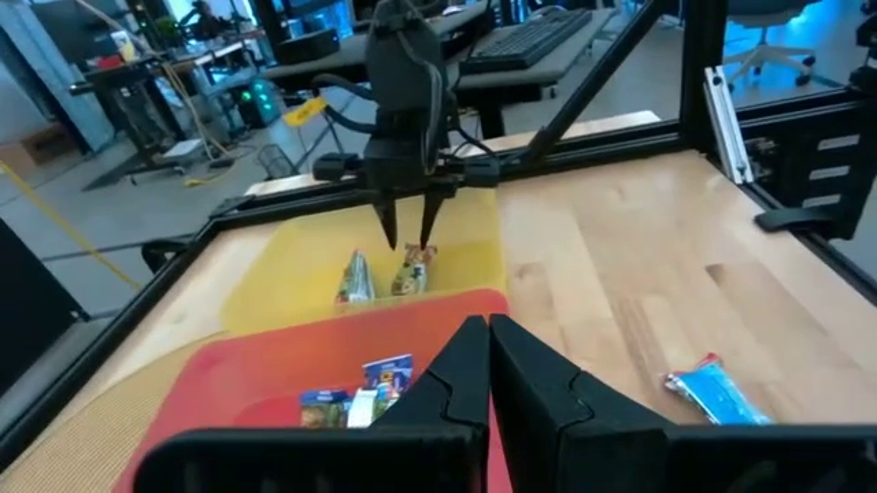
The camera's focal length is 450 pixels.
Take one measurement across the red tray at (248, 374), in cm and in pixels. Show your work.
Real size ≈ 25.5 cm
Edge pixels: (151, 424), (493, 290)
Size in the image = √((493 - 151)² + (424 - 290)²) = 367 px
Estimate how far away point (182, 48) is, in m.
4.286
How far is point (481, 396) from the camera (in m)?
0.066
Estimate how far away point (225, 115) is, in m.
4.594
